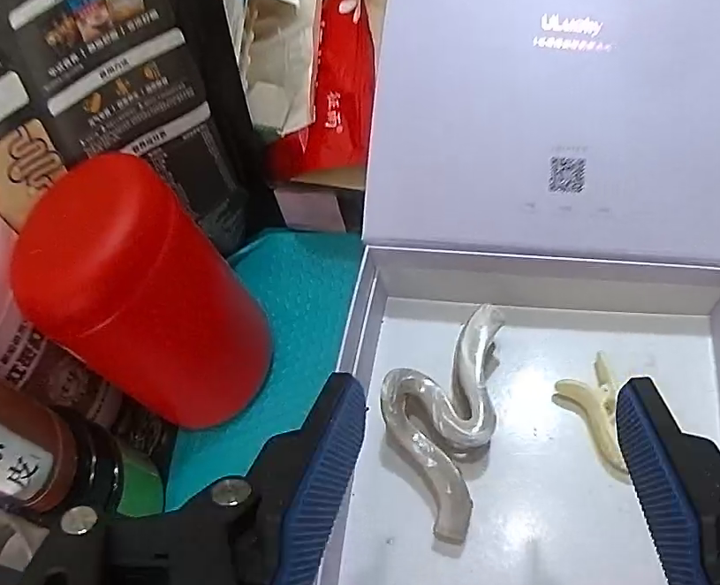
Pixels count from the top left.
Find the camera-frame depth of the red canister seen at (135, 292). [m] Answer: about 0.238 metres
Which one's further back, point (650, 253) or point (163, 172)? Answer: point (163, 172)
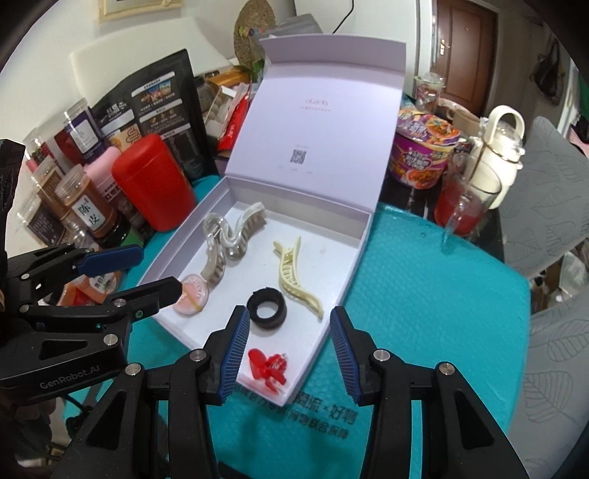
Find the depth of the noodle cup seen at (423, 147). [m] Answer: about 0.275 metres
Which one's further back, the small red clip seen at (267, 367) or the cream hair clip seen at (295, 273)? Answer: the cream hair clip
